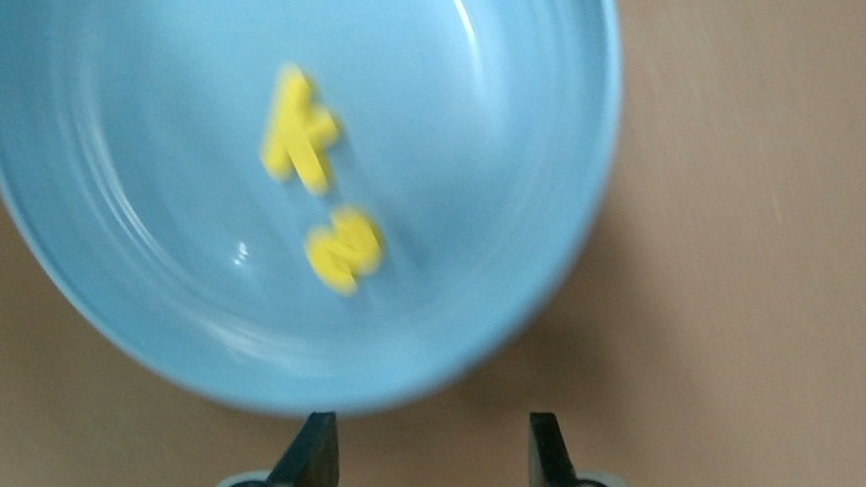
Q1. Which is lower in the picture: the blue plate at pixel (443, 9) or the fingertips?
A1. the fingertips

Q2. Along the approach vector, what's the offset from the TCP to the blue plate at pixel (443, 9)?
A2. 1.8 centimeters

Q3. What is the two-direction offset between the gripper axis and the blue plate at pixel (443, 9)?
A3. right: 0.3 centimeters and up: 12.8 centimeters

